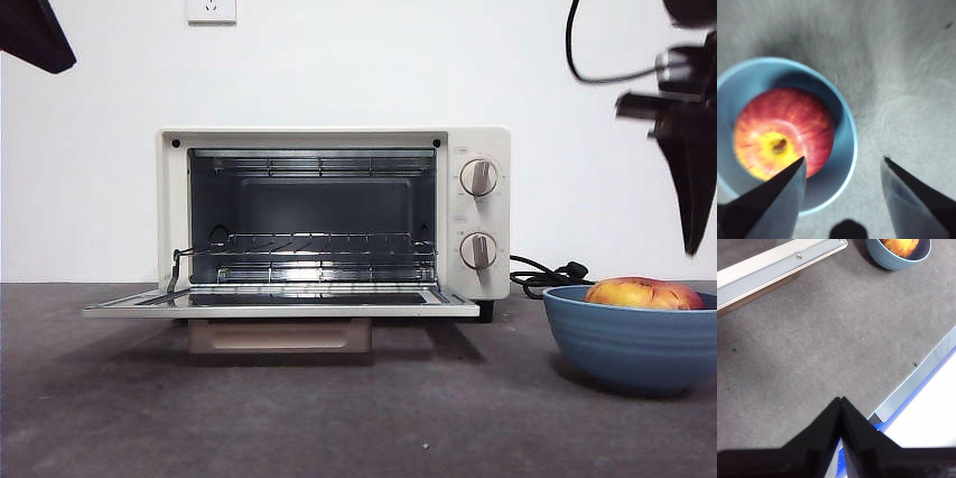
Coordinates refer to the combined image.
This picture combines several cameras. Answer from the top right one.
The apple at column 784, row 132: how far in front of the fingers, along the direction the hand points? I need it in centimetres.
3.1 cm.

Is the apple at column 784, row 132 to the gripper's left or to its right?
From what I can see, left.

